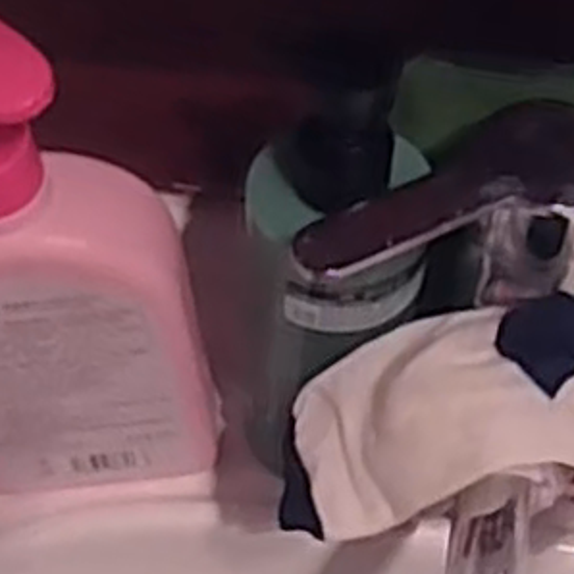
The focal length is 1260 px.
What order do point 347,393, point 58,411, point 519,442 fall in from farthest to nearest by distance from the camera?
point 58,411 > point 347,393 > point 519,442

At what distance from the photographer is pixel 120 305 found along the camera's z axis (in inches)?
16.21

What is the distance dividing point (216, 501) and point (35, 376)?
0.10 m

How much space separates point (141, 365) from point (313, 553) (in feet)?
0.40

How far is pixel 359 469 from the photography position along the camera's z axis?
0.41 metres

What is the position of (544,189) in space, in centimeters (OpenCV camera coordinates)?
(7.5, -2.9, 37.0)

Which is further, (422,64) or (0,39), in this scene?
(422,64)

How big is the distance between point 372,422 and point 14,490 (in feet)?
0.56

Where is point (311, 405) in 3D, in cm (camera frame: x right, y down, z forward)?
(0.8, 3.9, 41.9)

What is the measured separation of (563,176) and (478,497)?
10.0 centimetres

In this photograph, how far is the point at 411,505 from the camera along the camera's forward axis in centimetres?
39.0

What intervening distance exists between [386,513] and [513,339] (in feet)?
0.22

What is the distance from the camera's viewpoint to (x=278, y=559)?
1.663 ft

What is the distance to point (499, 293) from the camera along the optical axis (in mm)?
418

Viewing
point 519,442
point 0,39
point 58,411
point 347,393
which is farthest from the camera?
point 58,411

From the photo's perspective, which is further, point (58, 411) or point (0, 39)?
point (58, 411)

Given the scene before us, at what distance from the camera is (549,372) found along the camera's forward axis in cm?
38.3

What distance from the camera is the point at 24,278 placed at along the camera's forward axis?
1.296 feet

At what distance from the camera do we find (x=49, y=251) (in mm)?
388

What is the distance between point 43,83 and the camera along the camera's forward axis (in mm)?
323

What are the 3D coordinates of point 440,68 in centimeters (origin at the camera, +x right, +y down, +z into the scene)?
(5.0, -7.2, 41.1)

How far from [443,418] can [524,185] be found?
7.4cm

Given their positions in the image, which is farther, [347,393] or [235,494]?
[235,494]
